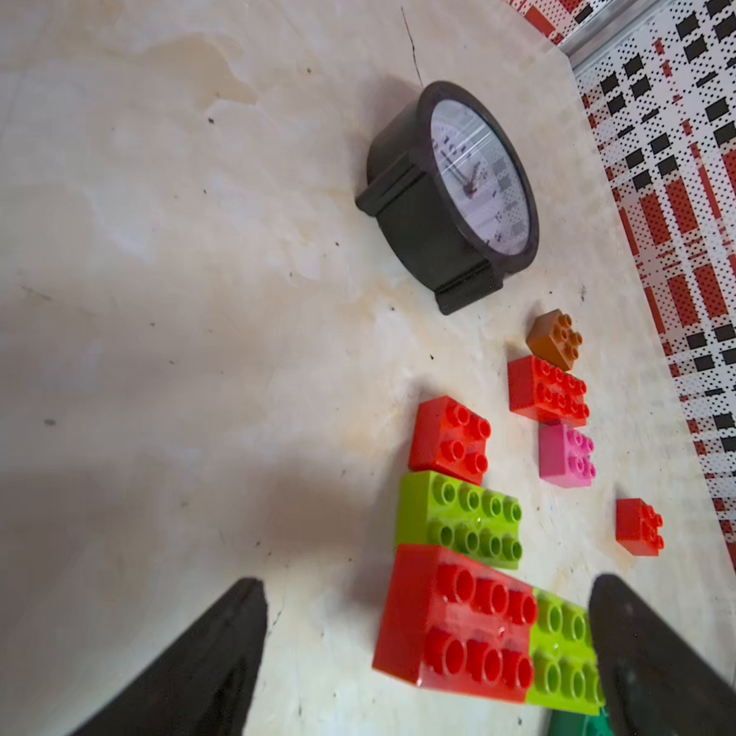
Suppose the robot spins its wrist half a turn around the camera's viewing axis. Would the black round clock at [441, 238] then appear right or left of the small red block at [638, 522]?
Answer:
right
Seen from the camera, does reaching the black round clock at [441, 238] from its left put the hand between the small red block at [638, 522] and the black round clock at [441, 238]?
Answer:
no
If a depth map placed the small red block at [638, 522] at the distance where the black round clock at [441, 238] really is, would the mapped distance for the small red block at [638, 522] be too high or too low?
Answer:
too low
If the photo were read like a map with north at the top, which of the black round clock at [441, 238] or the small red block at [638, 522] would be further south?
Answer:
the small red block
